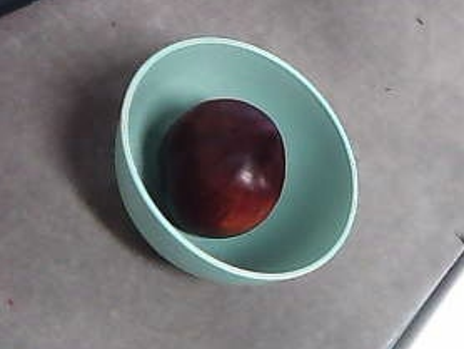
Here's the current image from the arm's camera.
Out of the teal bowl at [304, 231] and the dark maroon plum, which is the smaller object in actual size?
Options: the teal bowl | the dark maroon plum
the dark maroon plum
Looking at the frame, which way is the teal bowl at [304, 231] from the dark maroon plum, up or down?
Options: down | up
down
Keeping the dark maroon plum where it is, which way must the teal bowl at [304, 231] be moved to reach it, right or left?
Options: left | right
left
